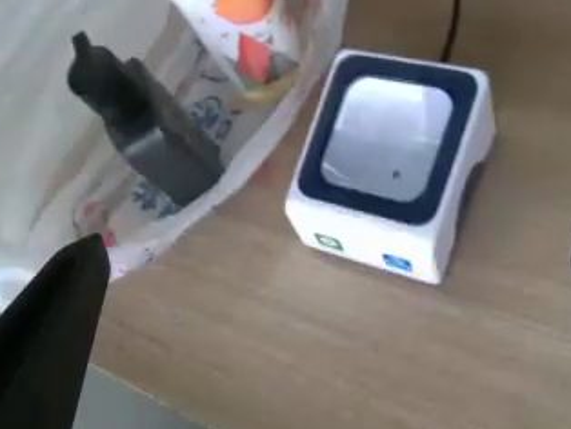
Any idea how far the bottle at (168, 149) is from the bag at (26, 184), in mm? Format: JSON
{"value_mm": 165}

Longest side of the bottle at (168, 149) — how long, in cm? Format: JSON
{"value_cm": 11.9}

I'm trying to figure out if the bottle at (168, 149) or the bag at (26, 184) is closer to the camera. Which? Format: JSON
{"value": "bottle"}

